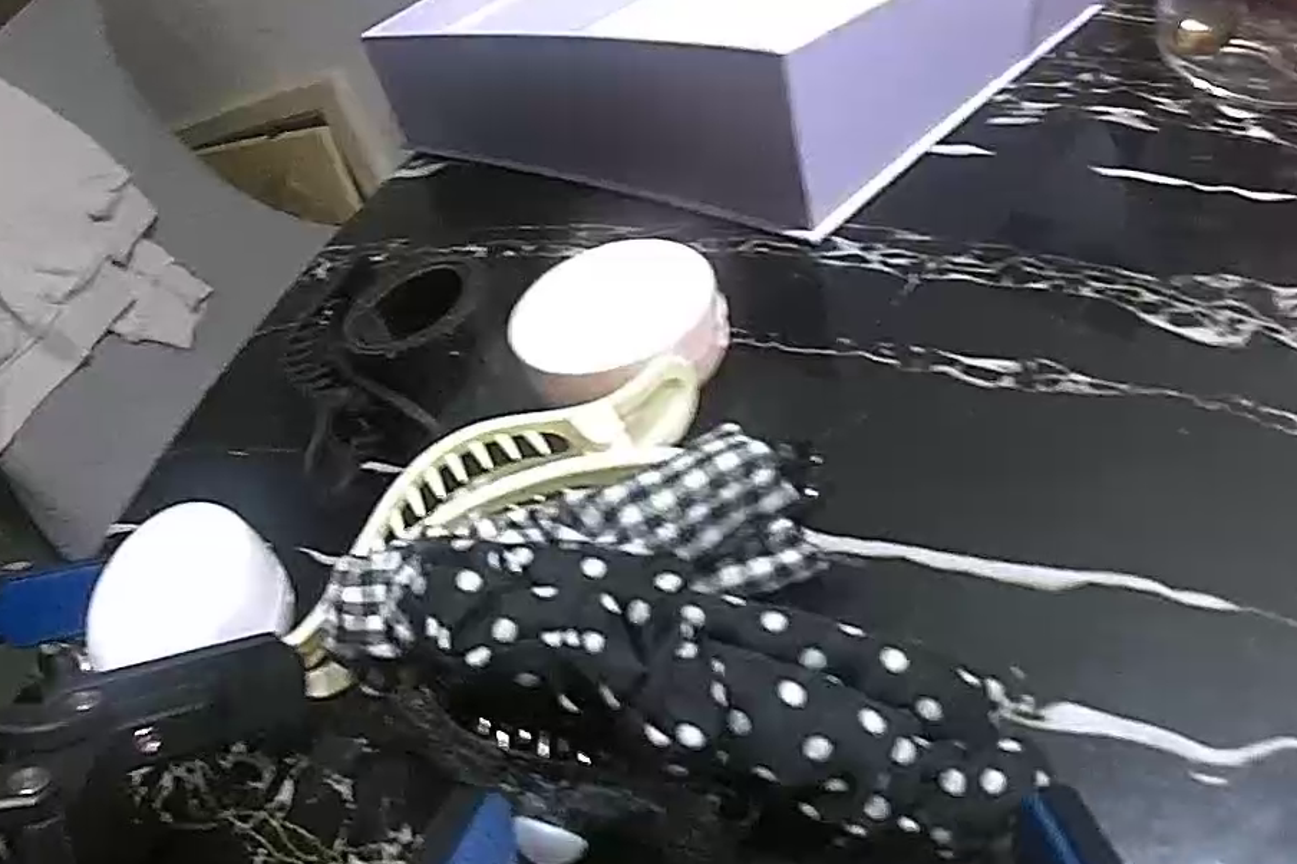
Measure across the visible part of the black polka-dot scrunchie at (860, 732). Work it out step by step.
Real size ~ 2.6 cm
Opposite edges: (690, 779), (750, 600)
Size in pixels = sqrt((750 - 690)**2 + (779 - 600)**2) = 189 px
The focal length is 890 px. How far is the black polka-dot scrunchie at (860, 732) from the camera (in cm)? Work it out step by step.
Depth = focal length * real size / size in pixels = 890 * 2.6 / 189 = 12.2 cm
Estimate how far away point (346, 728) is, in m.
0.172
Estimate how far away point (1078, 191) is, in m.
0.234
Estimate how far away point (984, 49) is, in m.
0.260
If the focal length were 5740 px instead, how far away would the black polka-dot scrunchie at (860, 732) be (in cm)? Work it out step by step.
Depth = focal length * real size / size in pixels = 5740 * 2.6 / 189 = 79.0 cm
